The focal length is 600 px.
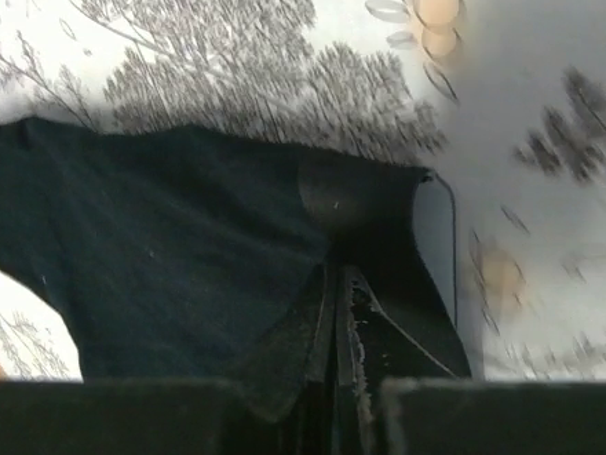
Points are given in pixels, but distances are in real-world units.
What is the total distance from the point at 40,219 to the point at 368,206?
6.20 inches

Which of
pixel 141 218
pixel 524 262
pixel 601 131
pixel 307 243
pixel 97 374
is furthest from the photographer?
pixel 97 374

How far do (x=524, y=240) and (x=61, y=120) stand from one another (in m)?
0.173

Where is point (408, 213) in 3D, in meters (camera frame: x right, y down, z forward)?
(0.024, -0.003, 0.135)

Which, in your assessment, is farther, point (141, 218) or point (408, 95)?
point (141, 218)

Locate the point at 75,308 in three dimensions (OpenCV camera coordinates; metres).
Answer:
(-0.092, 0.032, 0.248)

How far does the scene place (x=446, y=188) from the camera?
13.4cm

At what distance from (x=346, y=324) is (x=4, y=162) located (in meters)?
0.186

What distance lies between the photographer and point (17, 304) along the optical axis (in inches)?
12.56

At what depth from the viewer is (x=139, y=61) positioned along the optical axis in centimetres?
18.3

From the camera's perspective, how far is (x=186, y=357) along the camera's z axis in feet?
0.714

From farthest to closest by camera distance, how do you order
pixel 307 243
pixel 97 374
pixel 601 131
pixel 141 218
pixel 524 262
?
1. pixel 97 374
2. pixel 141 218
3. pixel 307 243
4. pixel 524 262
5. pixel 601 131

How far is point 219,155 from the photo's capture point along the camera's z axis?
6.67 inches

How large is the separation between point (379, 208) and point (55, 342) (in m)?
0.229

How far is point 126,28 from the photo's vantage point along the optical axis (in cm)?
18.2

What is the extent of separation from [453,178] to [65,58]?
146 millimetres

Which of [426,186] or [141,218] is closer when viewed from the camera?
[426,186]

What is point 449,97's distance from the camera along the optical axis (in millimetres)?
125

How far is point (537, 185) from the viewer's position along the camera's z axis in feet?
0.394

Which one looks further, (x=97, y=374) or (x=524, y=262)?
(x=97, y=374)

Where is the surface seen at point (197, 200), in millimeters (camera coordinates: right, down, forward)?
(-31, -8, 179)

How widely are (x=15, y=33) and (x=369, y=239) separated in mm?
163

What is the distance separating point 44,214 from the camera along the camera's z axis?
23.8cm
